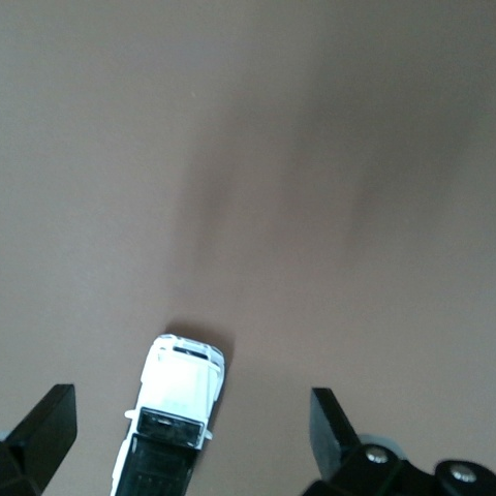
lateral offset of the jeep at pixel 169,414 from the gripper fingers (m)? Left: 0.022 m
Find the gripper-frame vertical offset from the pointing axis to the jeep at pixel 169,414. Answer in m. Down: 0.055 m
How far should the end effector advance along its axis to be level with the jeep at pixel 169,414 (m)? 0.083 m
